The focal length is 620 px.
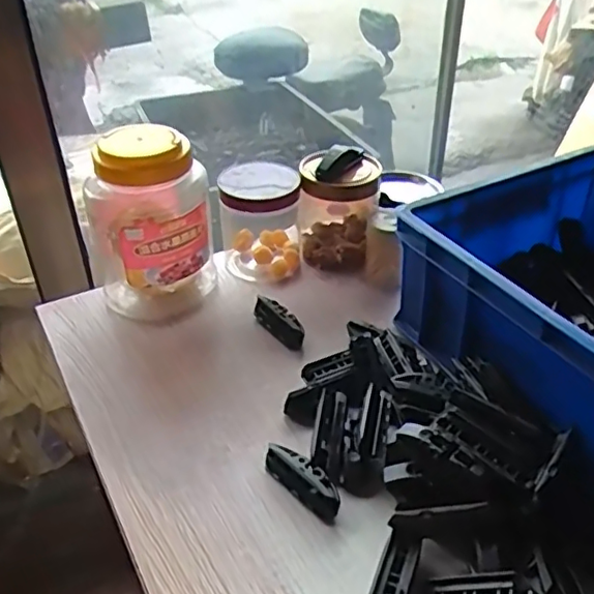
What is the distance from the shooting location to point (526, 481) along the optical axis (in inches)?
15.79

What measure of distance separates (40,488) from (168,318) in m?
0.839

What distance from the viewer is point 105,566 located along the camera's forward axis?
116.5 cm

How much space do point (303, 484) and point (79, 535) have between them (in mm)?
925

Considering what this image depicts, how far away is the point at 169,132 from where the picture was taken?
1.793ft

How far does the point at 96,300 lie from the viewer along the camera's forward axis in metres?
0.624

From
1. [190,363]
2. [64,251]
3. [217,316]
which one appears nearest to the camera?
[190,363]

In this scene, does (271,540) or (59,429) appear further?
(59,429)

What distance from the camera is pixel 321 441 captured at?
469mm

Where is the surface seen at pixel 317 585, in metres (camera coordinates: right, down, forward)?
(0.013, 0.185, 0.398)

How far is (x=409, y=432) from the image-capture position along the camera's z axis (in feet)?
1.402

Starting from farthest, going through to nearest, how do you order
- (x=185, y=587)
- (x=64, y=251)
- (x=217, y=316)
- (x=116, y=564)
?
(x=116, y=564) → (x=64, y=251) → (x=217, y=316) → (x=185, y=587)

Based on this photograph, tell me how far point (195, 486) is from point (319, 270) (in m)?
0.300

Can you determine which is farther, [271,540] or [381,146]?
[381,146]

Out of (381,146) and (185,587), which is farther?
(381,146)

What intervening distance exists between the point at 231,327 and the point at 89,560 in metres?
0.802

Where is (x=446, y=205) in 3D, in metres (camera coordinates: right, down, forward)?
(0.133, -0.082, 0.552)

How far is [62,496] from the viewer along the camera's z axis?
1254mm

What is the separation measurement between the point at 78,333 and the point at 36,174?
0.398 metres

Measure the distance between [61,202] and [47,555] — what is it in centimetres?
67.3

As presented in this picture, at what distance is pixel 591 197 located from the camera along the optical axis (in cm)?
63.8

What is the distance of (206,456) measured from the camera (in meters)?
0.481

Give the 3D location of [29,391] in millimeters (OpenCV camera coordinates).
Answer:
(-471, 167, 1092)
